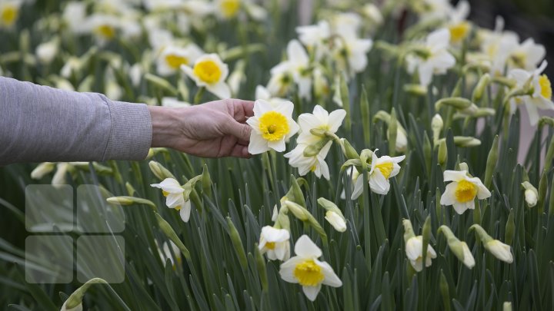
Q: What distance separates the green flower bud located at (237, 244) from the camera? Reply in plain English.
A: I'd estimate 4.8 feet.
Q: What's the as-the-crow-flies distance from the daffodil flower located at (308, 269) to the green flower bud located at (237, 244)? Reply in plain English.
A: Roughly 0.4 feet.
